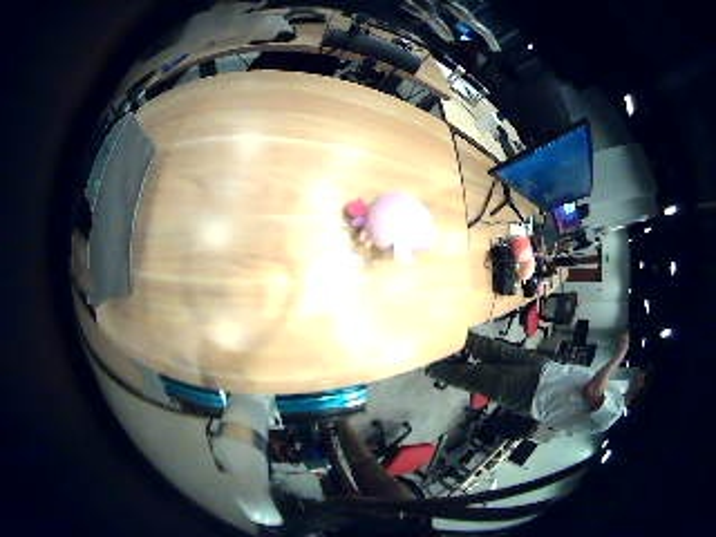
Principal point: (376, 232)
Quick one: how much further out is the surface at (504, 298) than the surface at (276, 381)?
374 mm
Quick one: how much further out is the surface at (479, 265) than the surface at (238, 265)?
303 mm
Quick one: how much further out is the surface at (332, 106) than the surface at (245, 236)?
83 mm
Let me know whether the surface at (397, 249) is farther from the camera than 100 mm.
Yes
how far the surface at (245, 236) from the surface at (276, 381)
267 mm
